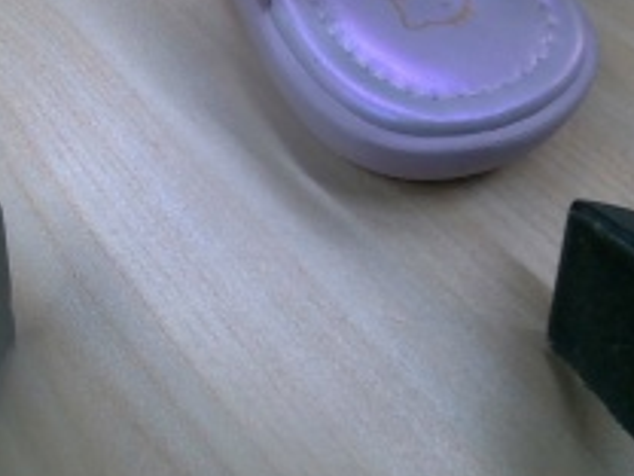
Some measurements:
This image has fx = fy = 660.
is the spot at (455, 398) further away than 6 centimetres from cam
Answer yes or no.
Yes
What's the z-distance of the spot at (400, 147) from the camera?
Around 10.3 centimetres
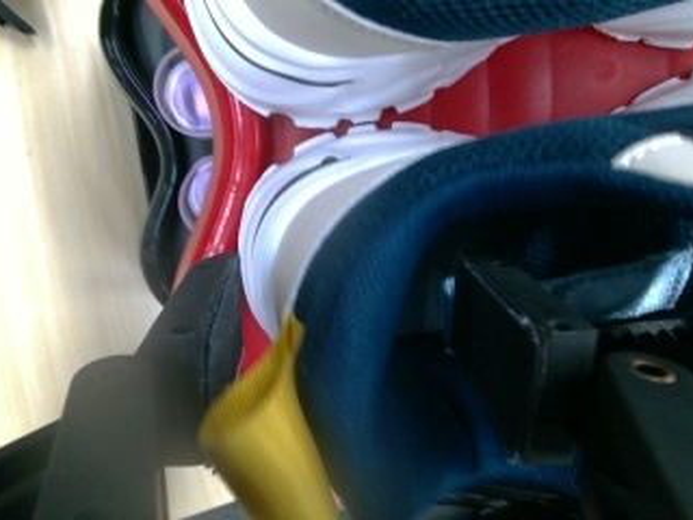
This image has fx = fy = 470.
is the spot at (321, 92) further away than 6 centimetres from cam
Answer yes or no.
Yes
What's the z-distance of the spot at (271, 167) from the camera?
Around 15.4 centimetres
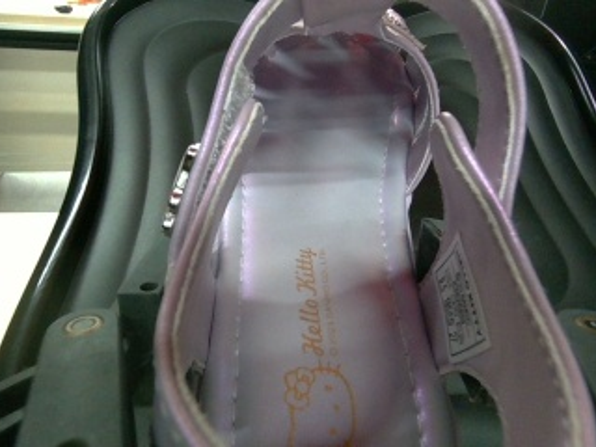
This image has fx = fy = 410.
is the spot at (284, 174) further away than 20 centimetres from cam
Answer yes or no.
No
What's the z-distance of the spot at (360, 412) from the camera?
Around 7.4 centimetres
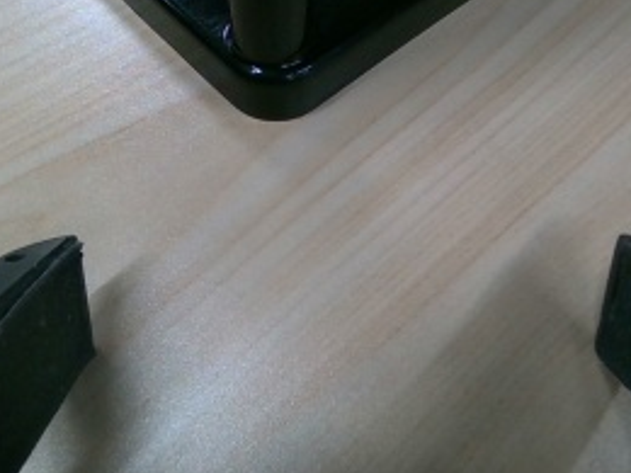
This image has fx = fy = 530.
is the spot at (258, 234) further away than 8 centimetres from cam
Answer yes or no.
Yes
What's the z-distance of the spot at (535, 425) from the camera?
Around 9.4 centimetres
